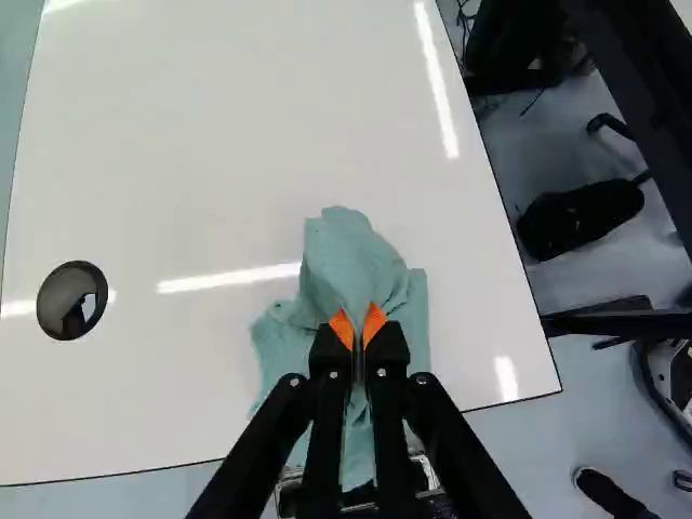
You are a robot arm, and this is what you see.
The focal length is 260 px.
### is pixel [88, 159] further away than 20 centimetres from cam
yes

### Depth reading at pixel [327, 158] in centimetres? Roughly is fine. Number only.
31

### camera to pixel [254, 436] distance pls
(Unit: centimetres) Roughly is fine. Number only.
10

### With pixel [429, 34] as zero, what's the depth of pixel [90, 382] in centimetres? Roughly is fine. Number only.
-9

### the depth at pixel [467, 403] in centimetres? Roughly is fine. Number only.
25

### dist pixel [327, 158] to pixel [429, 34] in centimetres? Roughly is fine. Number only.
24

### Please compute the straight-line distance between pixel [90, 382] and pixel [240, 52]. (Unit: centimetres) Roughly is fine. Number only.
43

